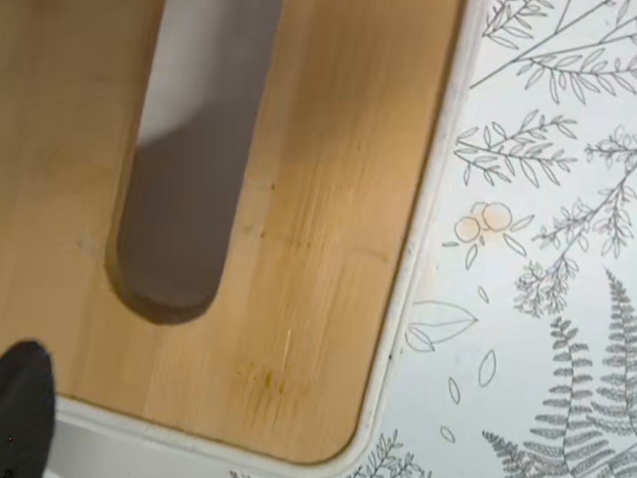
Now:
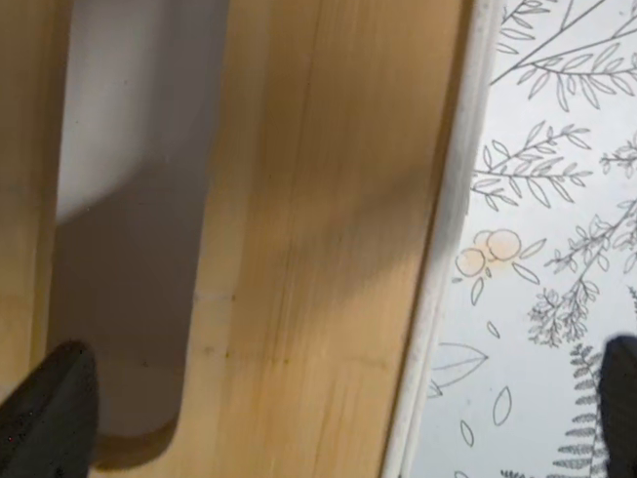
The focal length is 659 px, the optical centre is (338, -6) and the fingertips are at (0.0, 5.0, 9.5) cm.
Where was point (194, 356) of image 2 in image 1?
[237, 234]
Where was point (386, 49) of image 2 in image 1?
out of view
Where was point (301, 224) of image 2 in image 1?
[330, 134]
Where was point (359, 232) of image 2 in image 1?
[374, 144]
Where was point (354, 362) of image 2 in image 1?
[361, 252]
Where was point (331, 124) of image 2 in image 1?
[359, 53]
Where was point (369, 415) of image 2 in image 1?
[369, 300]
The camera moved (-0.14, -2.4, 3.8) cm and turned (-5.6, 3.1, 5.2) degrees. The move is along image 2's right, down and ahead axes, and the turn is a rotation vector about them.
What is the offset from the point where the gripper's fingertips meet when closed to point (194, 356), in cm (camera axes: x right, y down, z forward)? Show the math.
Match in image 1: (237, 234)
Lens distortion: small
With the camera's turn undone = (237, 234) rotated by (5.6, -3.1, -5.2) degrees = (223, 175)
Parallax in y = 175 - 356 = -181 px
Pixels from centre = 175 - (-6) = 181 px
Depth = (focal length · move down - pixels from centre · move ahead) / parallax = (659 · (-2.4) - 181 · 3.8) / (-181) = (-1581.6 - 687.8) / (-181) = -2269.4 / (-181) = 12.5 cm
Right of the camera ≈ -2.7 cm
Down from the camera ≈ 6.4 cm
From the fingertips = (right, down, depth) - fingertips = (-2.7, 6.4, 12.5) - (0.0, 5.0, 9.5) = (-2.7, 1.4, 3.0) cm
Between the fingers? no
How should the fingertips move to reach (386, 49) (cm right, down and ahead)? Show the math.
Match in image 1: out of view, so can't triangulate
Depth ≈ 11.6 cm
Right of the camera = (x - centre x) · depth / focal length = (386 - 338) · 11.6 / 659 = 0.8 cm
Down from the camera = (y - centre y) · depth / focal length = (49 - (-6)) · 11.6 / 659 = 1.0 cm
From the fingertips = (right, down, depth) - fingertips = (0.8, 1.0, 11.6) - (0.0, 5.0, 9.5) = (0.8, -4.0, 2.1) cm
Between the fingers? no
